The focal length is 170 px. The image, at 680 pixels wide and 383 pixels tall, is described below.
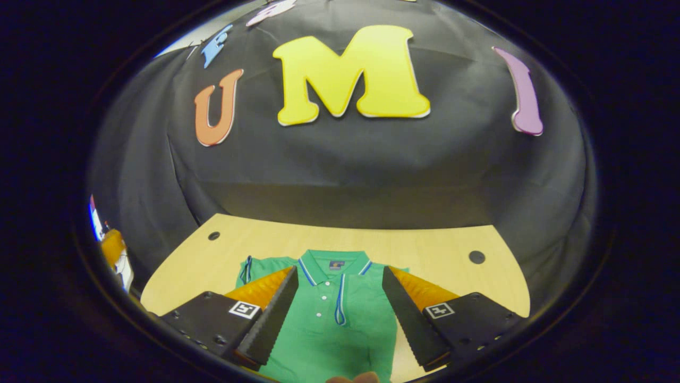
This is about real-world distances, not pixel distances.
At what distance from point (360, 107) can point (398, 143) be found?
0.396 feet

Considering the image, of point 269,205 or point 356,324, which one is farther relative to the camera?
point 269,205

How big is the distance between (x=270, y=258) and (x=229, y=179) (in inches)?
13.30

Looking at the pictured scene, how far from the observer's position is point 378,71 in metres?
0.257

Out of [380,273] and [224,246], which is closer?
[380,273]

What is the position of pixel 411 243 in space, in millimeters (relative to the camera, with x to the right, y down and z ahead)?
(197, 152, 430)

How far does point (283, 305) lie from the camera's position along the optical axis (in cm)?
9.5

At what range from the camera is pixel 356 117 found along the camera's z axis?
0.325 m

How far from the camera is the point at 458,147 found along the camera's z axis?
29.3 cm

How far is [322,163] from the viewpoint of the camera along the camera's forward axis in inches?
15.57

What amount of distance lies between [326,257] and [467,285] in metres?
0.371

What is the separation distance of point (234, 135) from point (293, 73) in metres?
0.273

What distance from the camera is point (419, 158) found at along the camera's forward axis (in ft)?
1.096

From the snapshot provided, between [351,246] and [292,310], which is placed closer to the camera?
[292,310]

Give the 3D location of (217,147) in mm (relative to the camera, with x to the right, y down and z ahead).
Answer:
(-427, -189, 446)

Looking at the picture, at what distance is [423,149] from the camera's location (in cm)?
32.1

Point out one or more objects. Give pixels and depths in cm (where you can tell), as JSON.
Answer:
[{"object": "green polo shirt", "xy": [340, 325]}, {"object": "wooden table", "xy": [435, 250], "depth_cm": 39.0}]

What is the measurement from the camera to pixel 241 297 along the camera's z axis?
7.9cm
